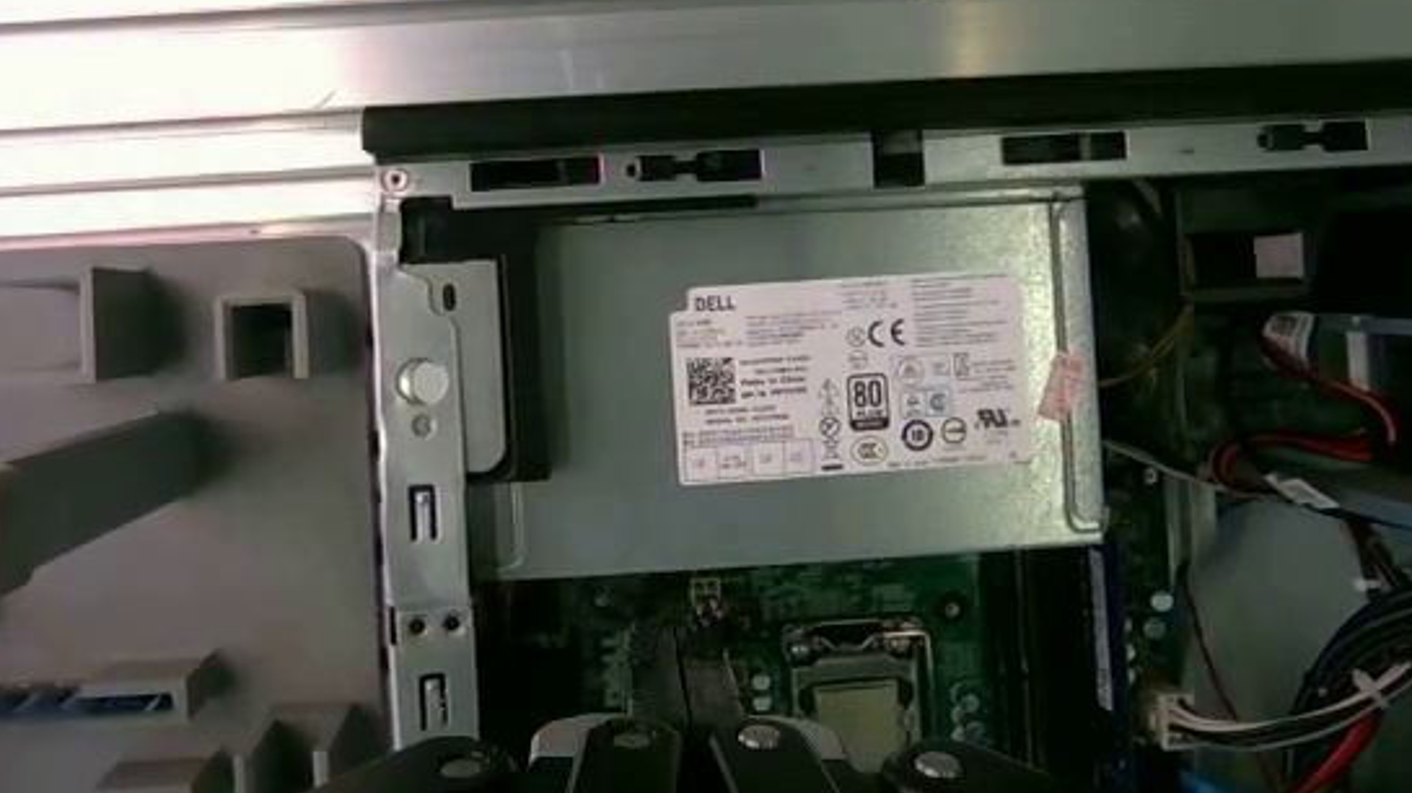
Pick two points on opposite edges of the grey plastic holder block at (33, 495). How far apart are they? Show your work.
Real size ≈ 2.9 cm
Opposite edges: (23, 453), (51, 561)
Size in the image = √((51 - 23)² + (561 - 453)²) = 112 px
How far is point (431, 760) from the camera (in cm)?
9.6
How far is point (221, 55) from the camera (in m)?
0.381
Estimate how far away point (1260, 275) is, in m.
0.232
